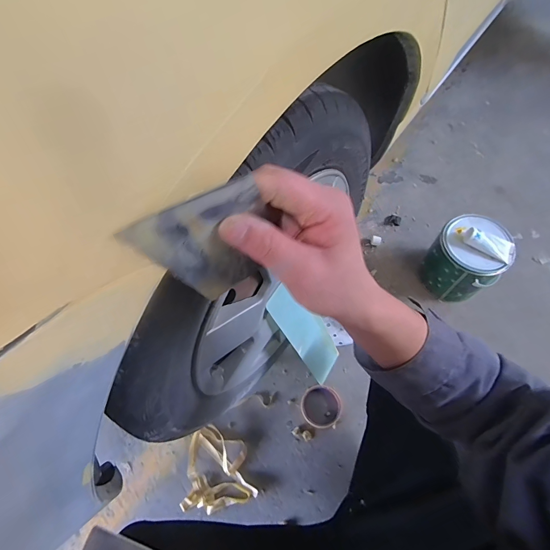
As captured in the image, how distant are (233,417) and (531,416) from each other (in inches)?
24.04

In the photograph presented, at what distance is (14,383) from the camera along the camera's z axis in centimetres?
16.8

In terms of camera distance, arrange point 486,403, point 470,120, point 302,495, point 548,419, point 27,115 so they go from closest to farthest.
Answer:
1. point 548,419
2. point 486,403
3. point 27,115
4. point 302,495
5. point 470,120

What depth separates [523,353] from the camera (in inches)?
35.51

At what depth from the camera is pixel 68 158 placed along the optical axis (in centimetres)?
51.4

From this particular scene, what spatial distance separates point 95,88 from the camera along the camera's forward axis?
0.50 m

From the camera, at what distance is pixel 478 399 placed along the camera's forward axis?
306mm

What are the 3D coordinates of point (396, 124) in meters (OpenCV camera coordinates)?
(0.225, -0.278, 0.627)

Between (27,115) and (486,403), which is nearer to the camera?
(486,403)

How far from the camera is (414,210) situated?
1.01 meters

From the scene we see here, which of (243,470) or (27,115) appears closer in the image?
(27,115)

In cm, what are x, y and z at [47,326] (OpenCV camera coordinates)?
(-11.2, 2.5, 16.8)

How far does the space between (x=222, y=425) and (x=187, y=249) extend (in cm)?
65.5

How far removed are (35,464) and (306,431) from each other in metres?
0.63

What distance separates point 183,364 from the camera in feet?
1.30

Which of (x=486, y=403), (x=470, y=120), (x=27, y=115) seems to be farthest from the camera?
(x=470, y=120)

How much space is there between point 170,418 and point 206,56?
517 millimetres

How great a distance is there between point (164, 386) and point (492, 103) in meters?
1.40

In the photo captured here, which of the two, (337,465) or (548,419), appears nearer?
(548,419)

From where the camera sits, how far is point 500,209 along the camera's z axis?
1.03 m

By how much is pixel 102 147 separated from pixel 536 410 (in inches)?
24.92

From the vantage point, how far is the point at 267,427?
0.77 metres

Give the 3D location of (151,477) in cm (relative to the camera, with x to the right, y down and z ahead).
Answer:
(-26.3, 43.0, 72.4)
